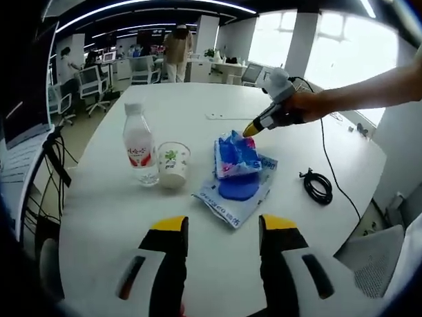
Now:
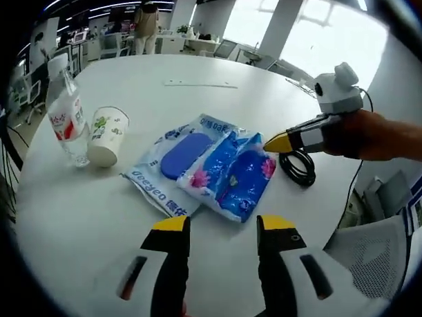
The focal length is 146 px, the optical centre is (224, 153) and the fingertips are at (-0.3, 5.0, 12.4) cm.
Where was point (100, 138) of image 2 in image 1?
[173, 168]
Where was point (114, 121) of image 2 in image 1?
[181, 154]
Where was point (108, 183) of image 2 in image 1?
[177, 200]
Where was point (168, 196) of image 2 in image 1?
[227, 210]
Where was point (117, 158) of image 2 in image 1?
[185, 182]
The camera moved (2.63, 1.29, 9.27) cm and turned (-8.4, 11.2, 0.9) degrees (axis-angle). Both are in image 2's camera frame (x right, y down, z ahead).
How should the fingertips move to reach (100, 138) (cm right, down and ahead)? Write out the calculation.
Match in image 1: (173, 168)
Lens distortion: too large to triangulate
Depth ≈ 14.3 cm
Right of the camera ≈ -16.6 cm
Down from the camera ≈ -1.9 cm
Offset = (right, down, depth) - fingertips = (-16.6, -1.9, 14.3) - (-0.3, 5.0, 12.4) = (-16.3, -6.9, 1.9) cm
Between the fingers? no
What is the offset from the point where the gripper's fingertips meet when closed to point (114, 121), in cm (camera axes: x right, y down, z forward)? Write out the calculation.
Match in image 1: (181, 154)
Lens distortion: too large to triangulate
Depth ≈ 17.1 cm
Right of the camera ≈ -16.6 cm
Down from the camera ≈ -4.8 cm
Offset = (right, down, depth) - fingertips = (-16.6, -4.8, 17.1) - (-0.3, 5.0, 12.4) = (-16.3, -9.8, 4.7) cm
Between the fingers? no
